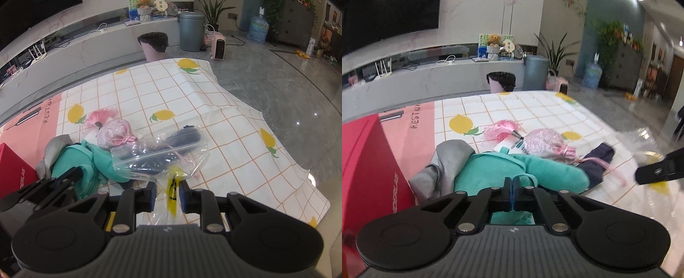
Prompt: Depth estimate for the desk @ <213, 107>, please. Measure in centimeters. Roughly is fine. Spell it out.
Response: Thirty-one centimetres.

Prompt: Looking at this photo, what's the depth of the lemon-print cover @ <235, 139>? Measure in centimeters. Roughly is fine. Spell it out.
Response: Twenty-seven centimetres.

Prompt: nearer the camera? pixel <142, 235> or pixel <153, 82>
Response: Pixel <142, 235>.

